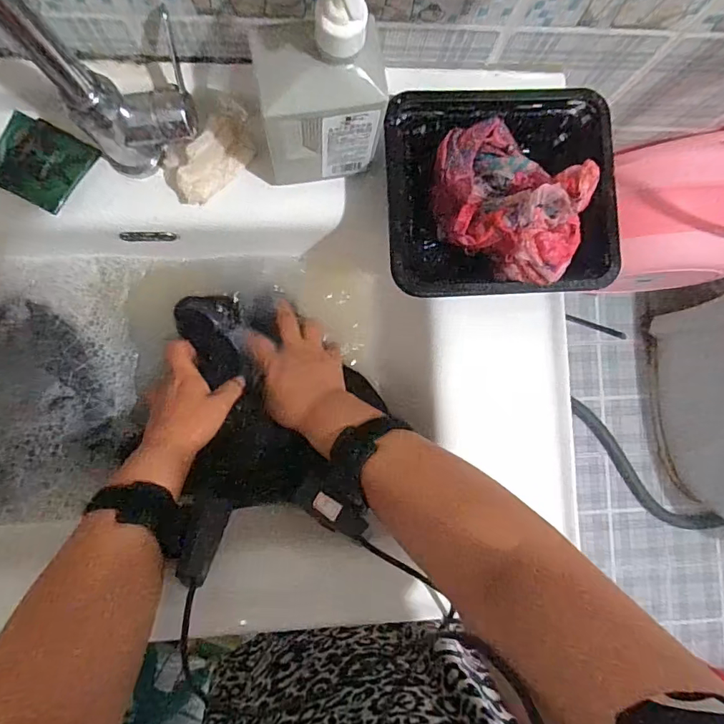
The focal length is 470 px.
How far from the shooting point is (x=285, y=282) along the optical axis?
52.8 cm

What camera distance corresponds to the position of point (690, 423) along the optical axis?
4.084 ft

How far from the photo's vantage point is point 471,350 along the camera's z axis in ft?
1.661

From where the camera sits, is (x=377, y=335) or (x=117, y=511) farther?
(x=377, y=335)

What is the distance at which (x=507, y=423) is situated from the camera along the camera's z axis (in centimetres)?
48.8

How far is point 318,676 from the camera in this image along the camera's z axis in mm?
573

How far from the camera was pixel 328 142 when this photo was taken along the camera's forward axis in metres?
0.356

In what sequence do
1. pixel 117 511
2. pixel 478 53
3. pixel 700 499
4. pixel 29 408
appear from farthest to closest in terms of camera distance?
1. pixel 700 499
2. pixel 29 408
3. pixel 478 53
4. pixel 117 511

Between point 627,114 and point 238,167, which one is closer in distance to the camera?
point 238,167

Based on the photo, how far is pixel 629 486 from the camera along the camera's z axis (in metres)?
1.263

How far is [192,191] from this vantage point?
1.340 ft

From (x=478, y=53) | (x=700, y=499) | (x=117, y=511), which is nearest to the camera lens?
(x=117, y=511)

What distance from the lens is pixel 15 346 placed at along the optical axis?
48.0cm

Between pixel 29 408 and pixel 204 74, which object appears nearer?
pixel 204 74

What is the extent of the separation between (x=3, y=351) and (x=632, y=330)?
4.660 feet

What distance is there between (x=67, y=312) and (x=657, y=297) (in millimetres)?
1337

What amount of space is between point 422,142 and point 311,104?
14.2 centimetres

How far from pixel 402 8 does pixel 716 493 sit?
136.1 cm

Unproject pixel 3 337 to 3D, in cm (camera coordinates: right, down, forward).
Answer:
(-36.9, -2.6, 47.9)

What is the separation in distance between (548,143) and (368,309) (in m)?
0.243

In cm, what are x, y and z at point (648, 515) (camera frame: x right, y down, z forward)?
(76.4, 40.8, 126.6)

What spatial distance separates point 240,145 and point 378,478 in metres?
0.318

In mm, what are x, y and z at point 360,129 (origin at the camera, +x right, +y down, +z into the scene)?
(-1, -174, 346)
